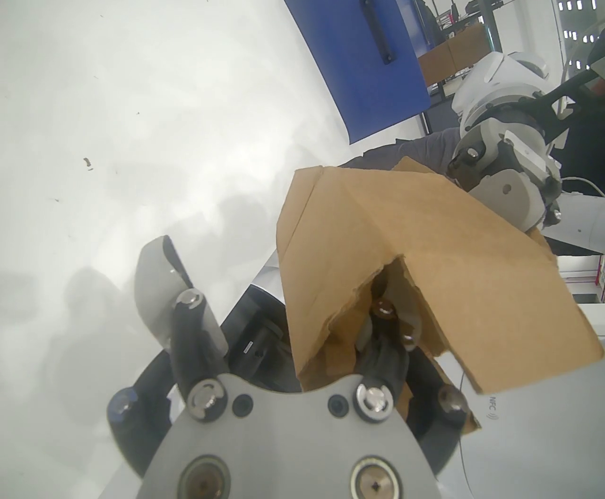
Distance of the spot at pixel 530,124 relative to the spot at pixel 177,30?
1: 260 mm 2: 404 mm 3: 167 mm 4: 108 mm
2

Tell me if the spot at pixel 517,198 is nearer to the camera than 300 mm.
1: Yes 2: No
1

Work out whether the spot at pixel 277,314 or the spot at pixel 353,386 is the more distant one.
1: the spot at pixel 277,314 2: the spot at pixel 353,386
1

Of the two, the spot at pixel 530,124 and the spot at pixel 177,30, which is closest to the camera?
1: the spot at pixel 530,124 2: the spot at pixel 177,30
1

